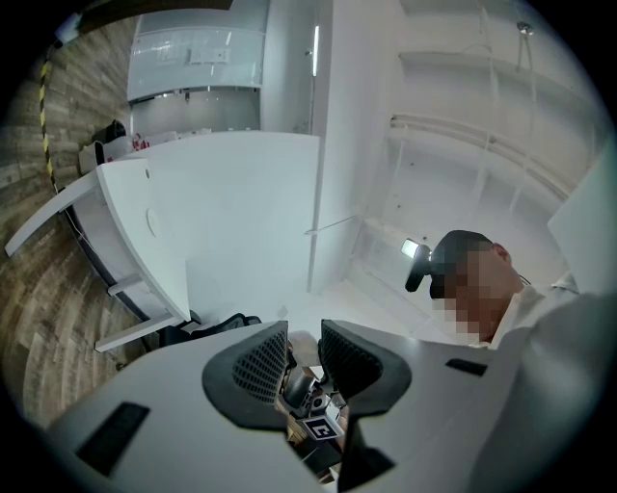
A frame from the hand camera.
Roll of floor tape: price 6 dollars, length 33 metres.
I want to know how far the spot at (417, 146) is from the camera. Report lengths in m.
1.5 m
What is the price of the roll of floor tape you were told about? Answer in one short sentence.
The roll of floor tape costs 6 dollars.
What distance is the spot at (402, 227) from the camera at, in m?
2.1 m
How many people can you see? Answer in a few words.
Just one person.
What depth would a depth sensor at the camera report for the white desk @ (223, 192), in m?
1.0 m
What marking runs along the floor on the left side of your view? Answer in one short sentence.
A strip of yellow and black striped tape runs along the floor.
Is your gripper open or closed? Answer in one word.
Open
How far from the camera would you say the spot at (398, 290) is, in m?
2.2 m
